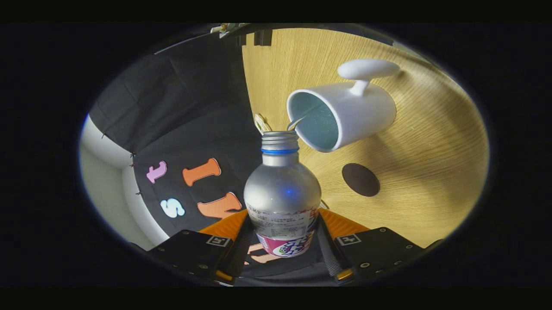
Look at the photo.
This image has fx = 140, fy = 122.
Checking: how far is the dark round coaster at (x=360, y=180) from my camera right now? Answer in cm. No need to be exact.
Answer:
19 cm, roughly.
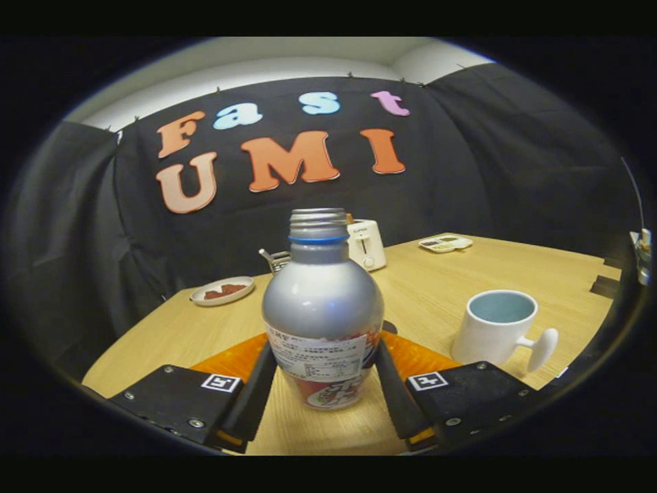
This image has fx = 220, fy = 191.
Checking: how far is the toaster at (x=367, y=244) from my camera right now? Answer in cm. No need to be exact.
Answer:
50 cm, roughly.
